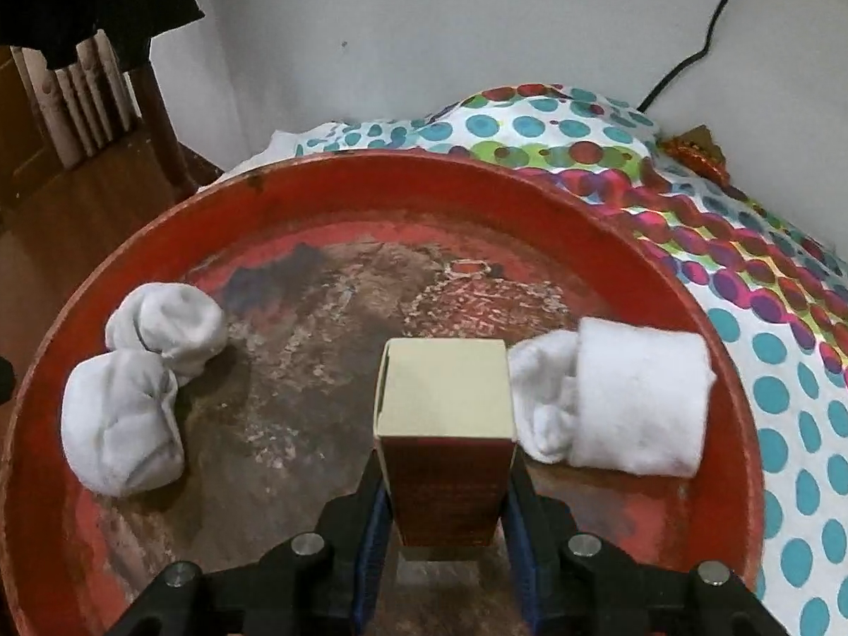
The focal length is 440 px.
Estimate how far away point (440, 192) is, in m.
0.240
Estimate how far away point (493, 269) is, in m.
0.229
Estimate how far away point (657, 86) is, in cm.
30.5
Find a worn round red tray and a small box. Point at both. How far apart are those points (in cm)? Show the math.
Worn round red tray: at (694, 315), depth ≈ 16.5 cm
Small box: at (445, 423), depth ≈ 8.7 cm
Difference across the image ≈ 11.1 cm
Depth difference = 16.5 - 8.7 = 7.8 cm
Total distance = √(difference across the image² + depth difference²) = √(11.1² + 7.8²) = 13.6 cm
